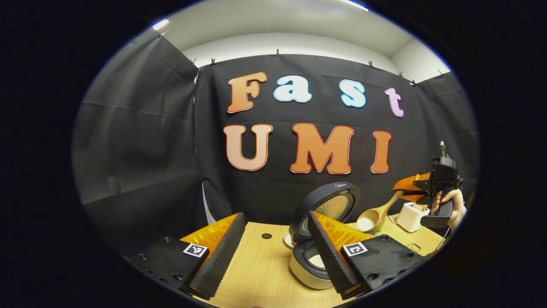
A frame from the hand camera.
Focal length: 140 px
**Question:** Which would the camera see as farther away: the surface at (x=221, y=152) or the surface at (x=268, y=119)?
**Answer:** The surface at (x=221, y=152).

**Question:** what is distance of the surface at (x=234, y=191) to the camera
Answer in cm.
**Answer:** 94.4 cm.

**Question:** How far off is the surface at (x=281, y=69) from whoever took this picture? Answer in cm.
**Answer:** 78.3 cm.

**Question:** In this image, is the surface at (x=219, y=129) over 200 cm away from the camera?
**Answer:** Nope.

